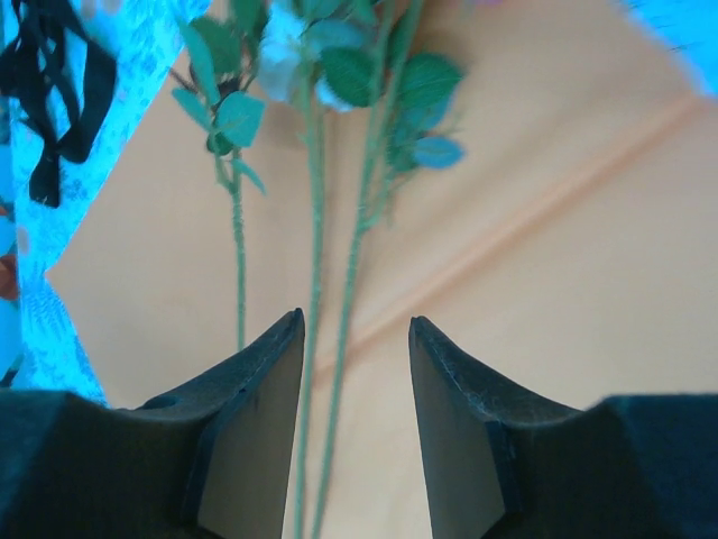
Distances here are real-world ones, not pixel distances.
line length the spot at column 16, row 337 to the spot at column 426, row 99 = 69.5 centimeters.
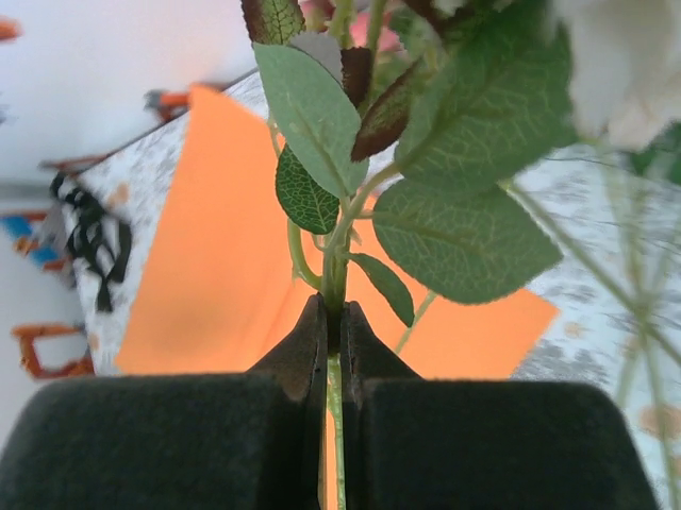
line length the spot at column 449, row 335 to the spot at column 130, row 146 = 61.7 centimeters.
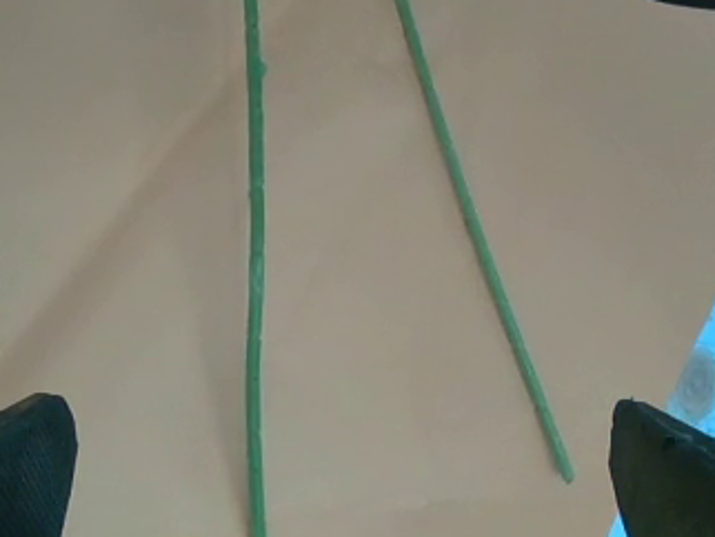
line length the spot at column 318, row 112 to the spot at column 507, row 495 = 19.3 centimeters.
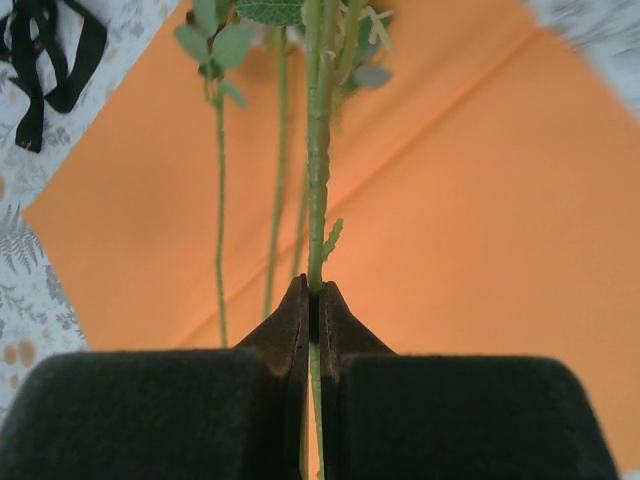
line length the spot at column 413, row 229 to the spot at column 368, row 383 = 29.3 centimeters.
